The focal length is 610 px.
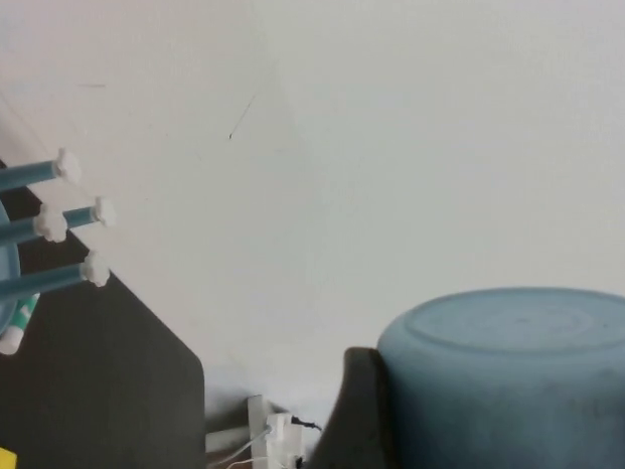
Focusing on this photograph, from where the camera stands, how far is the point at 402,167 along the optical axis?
710 millimetres

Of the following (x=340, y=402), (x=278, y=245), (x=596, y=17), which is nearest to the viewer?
(x=340, y=402)

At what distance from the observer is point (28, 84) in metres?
0.644

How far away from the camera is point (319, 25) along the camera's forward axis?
597 mm

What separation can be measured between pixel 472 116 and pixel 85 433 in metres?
0.527

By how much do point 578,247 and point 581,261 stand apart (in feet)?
0.097

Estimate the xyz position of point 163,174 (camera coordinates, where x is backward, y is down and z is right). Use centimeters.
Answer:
(-72.3, -7.0, -17.5)

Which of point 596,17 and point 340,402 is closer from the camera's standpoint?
point 340,402

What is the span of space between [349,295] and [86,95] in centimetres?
42.6

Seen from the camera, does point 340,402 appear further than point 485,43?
No

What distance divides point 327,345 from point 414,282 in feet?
0.624

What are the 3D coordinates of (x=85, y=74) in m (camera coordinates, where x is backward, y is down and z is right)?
(-0.638, -0.164, -0.233)

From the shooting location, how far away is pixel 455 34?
0.592 m

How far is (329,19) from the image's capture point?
59.3cm

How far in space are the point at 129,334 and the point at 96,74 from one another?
331 mm

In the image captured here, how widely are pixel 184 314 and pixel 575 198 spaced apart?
55.2cm

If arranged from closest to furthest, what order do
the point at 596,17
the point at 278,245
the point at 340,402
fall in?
the point at 340,402, the point at 596,17, the point at 278,245

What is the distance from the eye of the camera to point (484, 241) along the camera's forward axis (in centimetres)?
78.7

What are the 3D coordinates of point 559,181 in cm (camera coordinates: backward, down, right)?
(-71.6, -6.1, 28.7)

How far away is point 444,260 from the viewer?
0.814 m

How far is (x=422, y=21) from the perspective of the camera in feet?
1.921

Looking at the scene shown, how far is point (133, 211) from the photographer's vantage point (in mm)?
760

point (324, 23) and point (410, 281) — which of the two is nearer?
point (324, 23)
